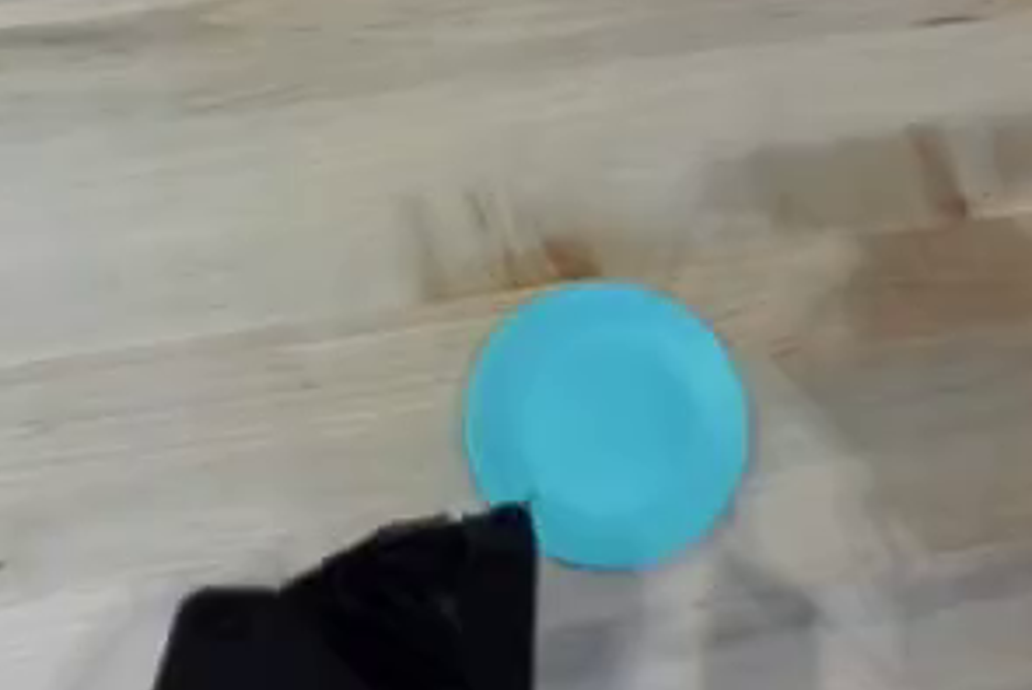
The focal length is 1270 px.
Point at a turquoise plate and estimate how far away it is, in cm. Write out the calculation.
Pixel: (610, 422)
Edge pixels: (606, 281), (606, 569)
Apparent span = 569 - 281 = 288 px
Actual span ≈ 11.6 cm
Depth = focal length × actual span / apparent span = 1270 × 11.6 / 288 = 51.2 cm
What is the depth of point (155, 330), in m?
0.50
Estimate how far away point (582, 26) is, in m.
0.54
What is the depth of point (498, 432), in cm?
50.5
